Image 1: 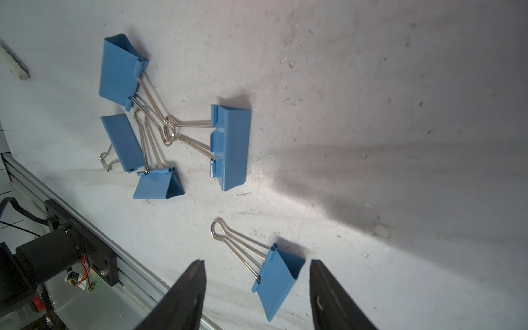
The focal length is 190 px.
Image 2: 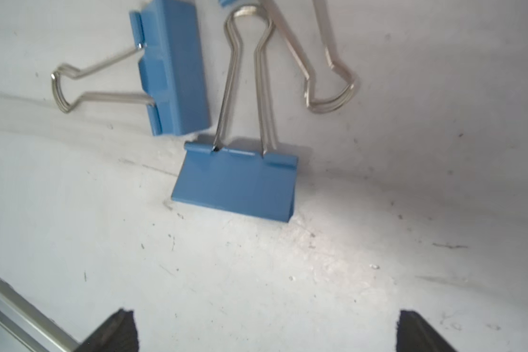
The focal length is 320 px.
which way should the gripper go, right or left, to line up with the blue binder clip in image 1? Left.
